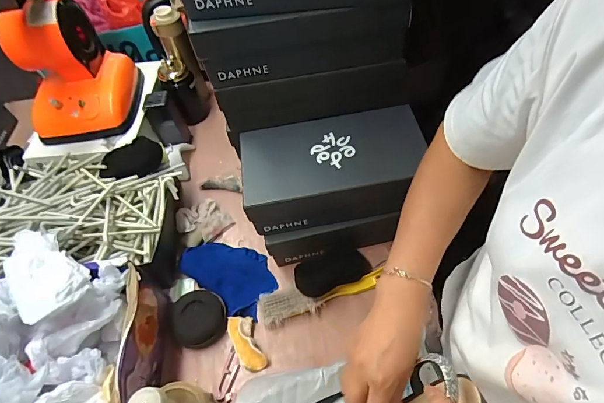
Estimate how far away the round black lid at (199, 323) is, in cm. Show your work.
Endpoints: (198, 289), (198, 349)
True size ≈ 10.2 cm
Apparent size = 349 - 289 = 60 px
Focal length ≈ 370 px
Distance from the camera = focal length * true size / apparent size = 370 * 10.2 / 60 = 62.9 cm
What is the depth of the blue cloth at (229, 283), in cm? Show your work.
Endpoints: (183, 252), (256, 319)
True size ≈ 18.2 cm
Apparent size = sqrt((256 - 183)^2 + (319 - 252)^2) = 99 px
Distance from the camera = focal length * true size / apparent size = 370 * 18.2 / 99 = 68.0 cm
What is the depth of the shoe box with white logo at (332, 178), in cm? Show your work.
Endpoints: (241, 181), (426, 149)
True size ≈ 31.6 cm
Apparent size = sqrt((426 - 241)^2 + (181 - 149)^2) = 188 px
Distance from the camera = focal length * true size / apparent size = 370 * 31.6 / 188 = 62.2 cm
